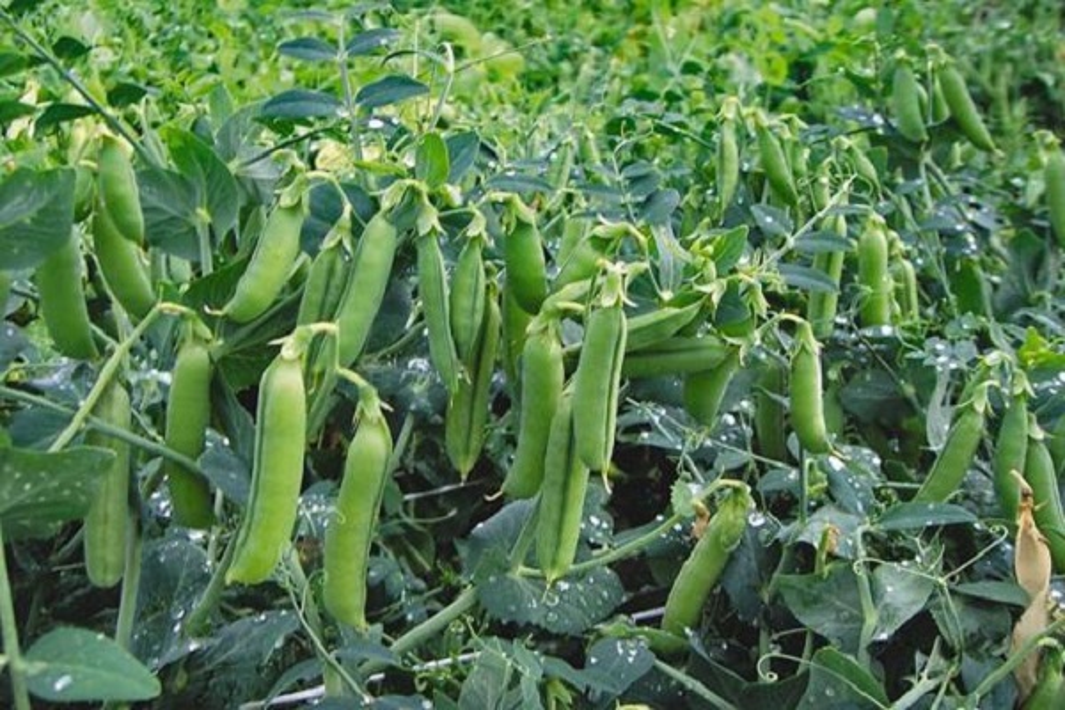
In this image, the depth of the green pea pod near (x=357, y=515) is roughly seventy-six centimetres.
The depth at the green stem near (x=103, y=380) is seventy-eight centimetres.
The distance of the green pea pod near (x=357, y=515) from the point at (x=872, y=583) is about twenty-one centimetres.
